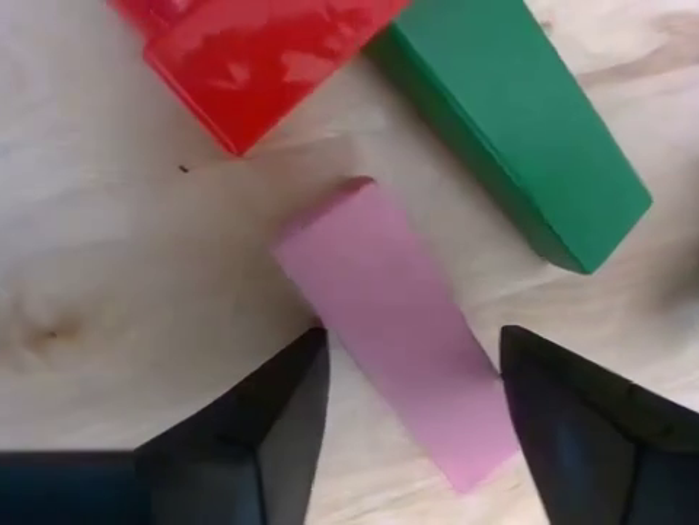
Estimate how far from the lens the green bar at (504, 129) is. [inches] Approximately 3.4 inches.
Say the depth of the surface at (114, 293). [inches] I'd say 3.5 inches.
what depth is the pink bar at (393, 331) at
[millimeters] 95 millimeters or so.
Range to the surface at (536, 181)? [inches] Close to 3.6 inches.
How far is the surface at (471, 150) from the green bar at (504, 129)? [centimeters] It comes to 0.8 centimeters.
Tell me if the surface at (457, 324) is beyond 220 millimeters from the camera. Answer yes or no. No.
